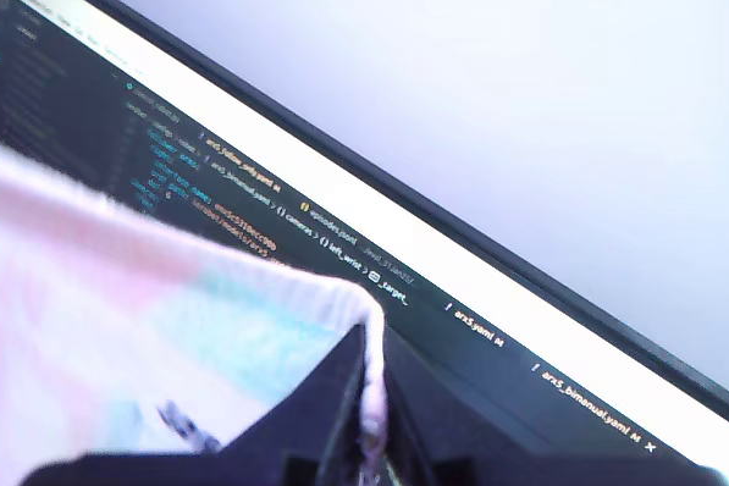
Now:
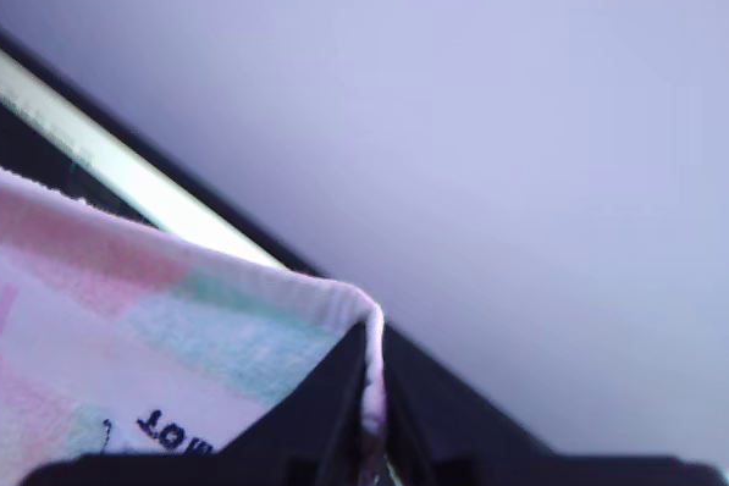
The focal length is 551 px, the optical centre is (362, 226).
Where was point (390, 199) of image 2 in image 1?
[461, 102]
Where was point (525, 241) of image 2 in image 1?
[618, 134]
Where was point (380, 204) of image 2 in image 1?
[450, 109]
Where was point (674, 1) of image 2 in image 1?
out of view
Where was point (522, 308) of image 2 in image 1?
[615, 210]
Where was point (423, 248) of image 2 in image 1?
[500, 153]
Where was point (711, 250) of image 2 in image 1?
out of view
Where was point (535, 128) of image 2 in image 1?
[627, 2]
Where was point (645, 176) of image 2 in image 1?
out of view
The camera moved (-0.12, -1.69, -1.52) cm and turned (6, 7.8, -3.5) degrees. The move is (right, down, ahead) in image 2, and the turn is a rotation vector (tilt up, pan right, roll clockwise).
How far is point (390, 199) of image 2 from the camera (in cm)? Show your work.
Match in image 1: (461, 102)
Lens distortion: small
With the camera's turn undone = (461, 102) rotated by (-6, -7.8, 3.5) degrees = (389, 167)
Disparity in y = 167 - 199 = -32 px
Pixels from centre = 167 - 226 = -59 px
Depth = (focal length * move down - pixels from centre * move ahead) / disparity = (551 * (-1.69) - (-59) * (-1.52)) / (-32) = (-931.19 - 89.68) / (-32) = -1020.87 / (-32) = 31.9 cm
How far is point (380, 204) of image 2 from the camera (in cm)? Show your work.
Match in image 1: (450, 109)
Lens distortion: small
With the camera's turn undone = (450, 109) rotated by (-6, -7.8, 3.5) degrees = (378, 172)
Disparity in y = 172 - 204 = -32 px
Pixels from centre = 172 - 226 = -54 px
Depth = (focal length * move down - pixels from centre * move ahead) / disparity = (551 * (-1.69) - (-54) * (-1.52)) / (-32) = (-931.19 - 82.08) / (-32) = -1013.27 / (-32) = 31.7 cm
